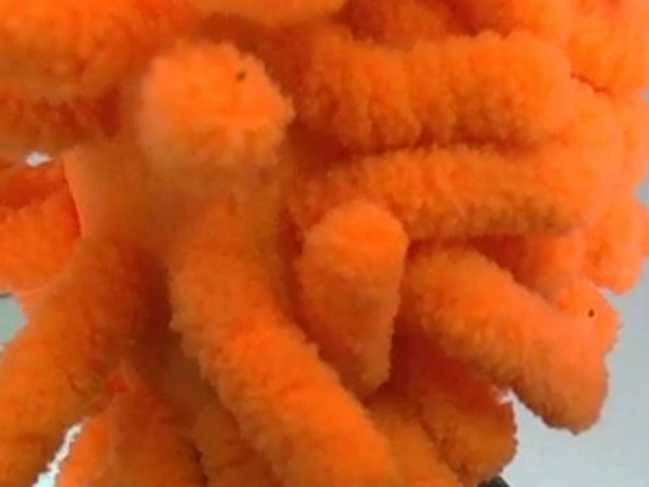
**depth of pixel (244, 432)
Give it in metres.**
around 0.073m

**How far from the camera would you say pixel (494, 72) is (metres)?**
around 0.076m

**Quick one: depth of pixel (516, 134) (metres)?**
around 0.077m

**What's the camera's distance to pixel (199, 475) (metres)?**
around 0.079m

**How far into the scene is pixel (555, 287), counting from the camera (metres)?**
around 0.085m

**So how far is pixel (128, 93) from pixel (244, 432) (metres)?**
around 0.030m

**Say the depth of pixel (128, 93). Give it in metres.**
around 0.073m

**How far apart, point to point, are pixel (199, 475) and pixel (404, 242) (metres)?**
around 0.029m

